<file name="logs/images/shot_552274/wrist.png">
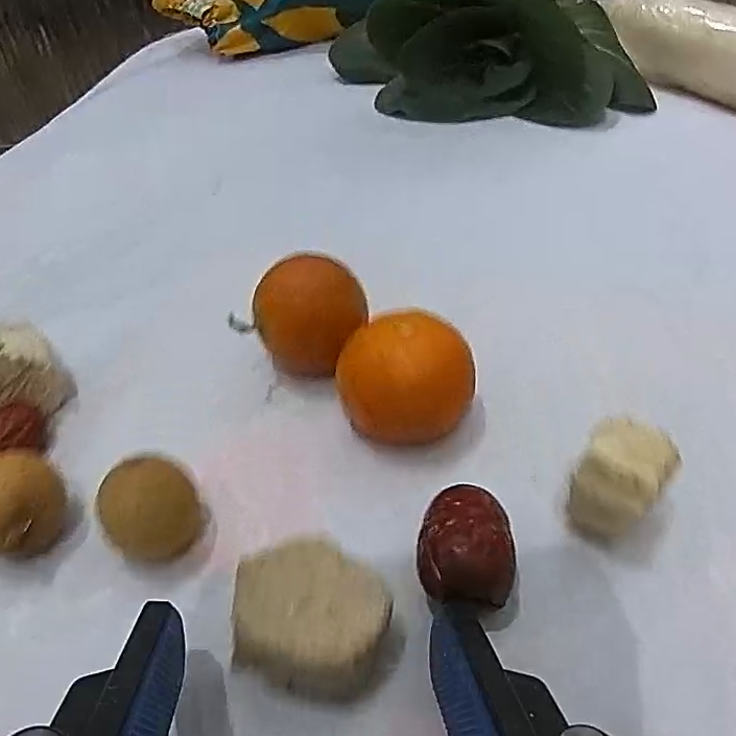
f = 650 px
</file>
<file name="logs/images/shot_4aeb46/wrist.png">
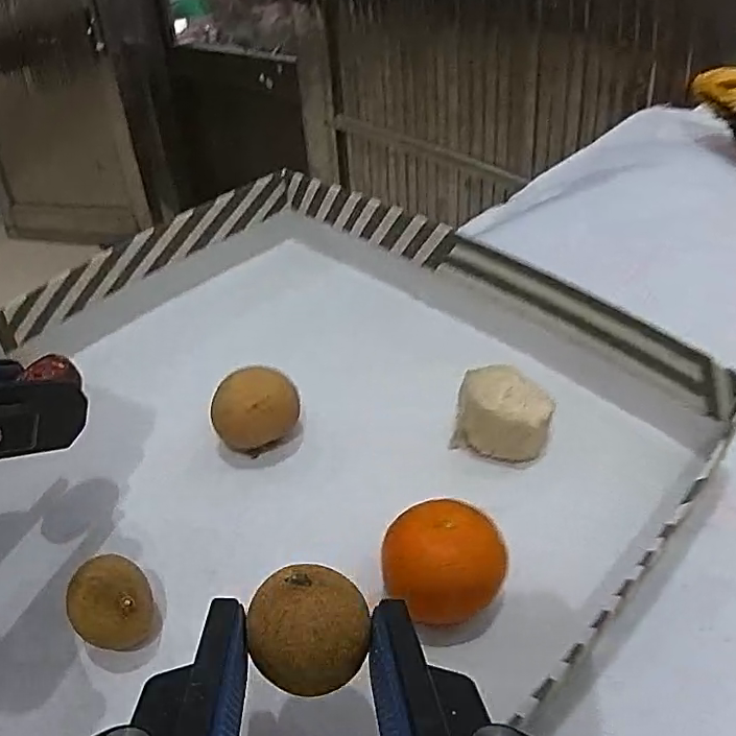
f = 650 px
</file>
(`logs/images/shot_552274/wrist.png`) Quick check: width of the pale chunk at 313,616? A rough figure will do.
1 inch
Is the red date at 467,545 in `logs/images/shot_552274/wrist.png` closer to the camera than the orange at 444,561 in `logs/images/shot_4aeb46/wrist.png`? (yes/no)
Yes
